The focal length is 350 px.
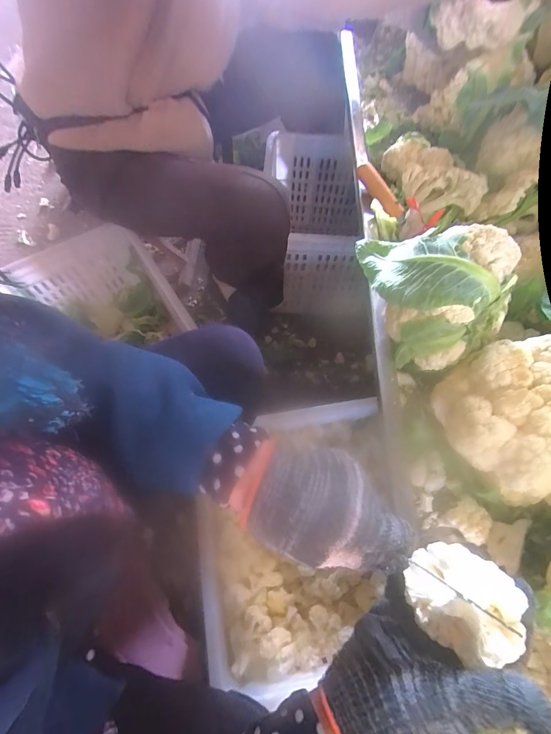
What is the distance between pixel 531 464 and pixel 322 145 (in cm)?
84.5

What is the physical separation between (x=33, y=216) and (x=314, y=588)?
1.387m

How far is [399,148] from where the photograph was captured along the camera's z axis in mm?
563

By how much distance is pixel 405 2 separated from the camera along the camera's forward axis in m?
0.562

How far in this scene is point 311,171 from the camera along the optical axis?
93.2cm

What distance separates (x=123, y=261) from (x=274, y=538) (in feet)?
2.492

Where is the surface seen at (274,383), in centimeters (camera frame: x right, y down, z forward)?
(-0.1, 4.5, 90.5)

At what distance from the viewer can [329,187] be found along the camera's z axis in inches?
37.96

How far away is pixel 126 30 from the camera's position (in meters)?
0.487

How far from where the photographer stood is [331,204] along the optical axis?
101.4 cm

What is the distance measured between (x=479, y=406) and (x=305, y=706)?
0.285 m

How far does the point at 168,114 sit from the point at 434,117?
0.467m

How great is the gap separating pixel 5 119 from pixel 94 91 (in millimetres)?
1174

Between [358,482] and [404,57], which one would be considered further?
[404,57]

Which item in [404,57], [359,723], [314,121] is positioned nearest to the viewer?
[359,723]

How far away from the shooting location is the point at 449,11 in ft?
1.749

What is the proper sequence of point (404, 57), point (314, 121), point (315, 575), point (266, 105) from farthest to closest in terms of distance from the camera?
point (314, 121) > point (266, 105) > point (404, 57) > point (315, 575)

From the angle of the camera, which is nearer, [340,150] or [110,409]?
[110,409]

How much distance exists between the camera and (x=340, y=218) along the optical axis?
1.042 metres

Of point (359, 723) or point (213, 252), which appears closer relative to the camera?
point (359, 723)

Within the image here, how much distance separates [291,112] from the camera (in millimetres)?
839

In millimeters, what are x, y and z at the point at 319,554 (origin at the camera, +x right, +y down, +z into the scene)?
(29, 124, 228)

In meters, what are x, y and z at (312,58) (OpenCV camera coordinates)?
(0.074, -0.610, 0.698)
